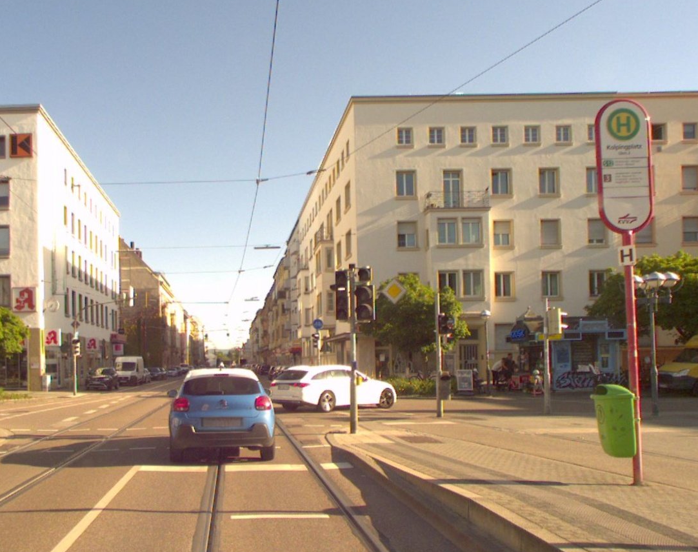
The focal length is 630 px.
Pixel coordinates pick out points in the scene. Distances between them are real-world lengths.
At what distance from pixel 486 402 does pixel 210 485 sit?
19.6 m

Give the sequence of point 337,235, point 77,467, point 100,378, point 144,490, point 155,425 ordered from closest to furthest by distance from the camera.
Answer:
point 144,490
point 77,467
point 155,425
point 100,378
point 337,235

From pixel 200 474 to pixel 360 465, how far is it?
232 cm

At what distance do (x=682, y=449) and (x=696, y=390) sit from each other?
2019cm

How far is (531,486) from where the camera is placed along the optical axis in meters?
6.34

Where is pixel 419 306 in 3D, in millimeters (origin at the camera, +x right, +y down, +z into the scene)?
(2929, 1466, 29848)

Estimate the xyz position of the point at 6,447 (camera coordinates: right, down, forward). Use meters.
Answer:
(-6.70, 3.26, 10.95)

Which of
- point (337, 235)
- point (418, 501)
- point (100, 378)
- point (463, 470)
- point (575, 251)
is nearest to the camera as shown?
point (418, 501)

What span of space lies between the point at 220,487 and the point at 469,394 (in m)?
23.0

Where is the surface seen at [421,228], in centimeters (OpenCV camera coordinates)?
(408, -272, 4146)

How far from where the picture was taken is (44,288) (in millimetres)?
37422

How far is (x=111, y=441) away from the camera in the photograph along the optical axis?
11916 millimetres

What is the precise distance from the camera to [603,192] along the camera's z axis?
7.34 meters

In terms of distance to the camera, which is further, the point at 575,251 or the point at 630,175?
the point at 575,251

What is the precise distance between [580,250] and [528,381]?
1453 cm

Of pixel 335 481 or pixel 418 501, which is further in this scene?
pixel 335 481

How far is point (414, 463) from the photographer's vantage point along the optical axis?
8.27m

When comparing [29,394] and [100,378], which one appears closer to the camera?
[29,394]

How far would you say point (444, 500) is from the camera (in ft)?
20.7

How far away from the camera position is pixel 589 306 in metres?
35.6

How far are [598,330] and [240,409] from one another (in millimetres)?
25269

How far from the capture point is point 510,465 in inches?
329

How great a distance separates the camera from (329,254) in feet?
162
